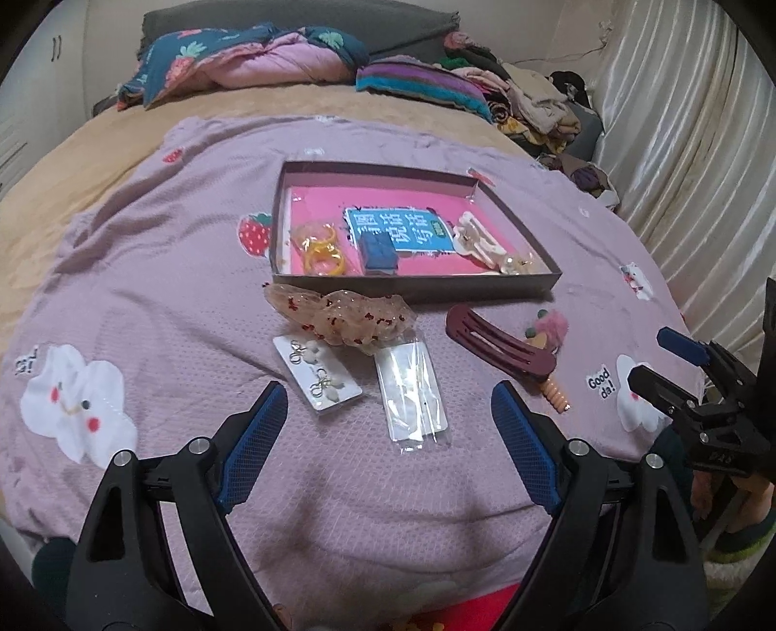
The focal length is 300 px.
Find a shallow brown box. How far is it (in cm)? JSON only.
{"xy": [417, 282], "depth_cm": 24.4}
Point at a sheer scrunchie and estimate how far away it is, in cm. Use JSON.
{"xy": [345, 311], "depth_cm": 17.1}
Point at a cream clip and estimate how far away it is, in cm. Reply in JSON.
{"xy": [478, 240], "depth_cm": 32.2}
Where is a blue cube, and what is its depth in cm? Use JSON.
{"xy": [379, 250], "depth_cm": 27.1}
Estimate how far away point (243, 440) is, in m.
0.075
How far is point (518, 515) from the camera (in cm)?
17.1
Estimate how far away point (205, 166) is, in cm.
35.2
